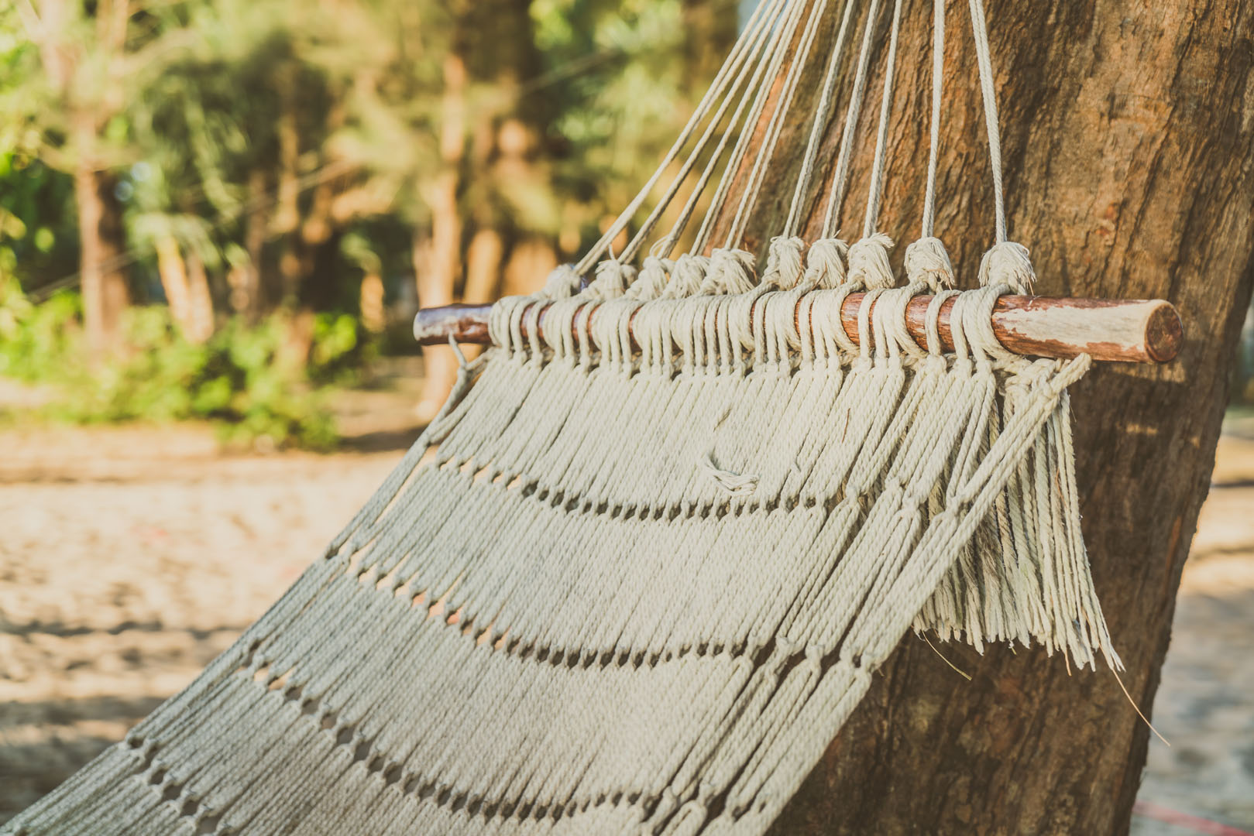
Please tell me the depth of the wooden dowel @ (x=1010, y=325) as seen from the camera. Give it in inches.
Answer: about 55.7 inches
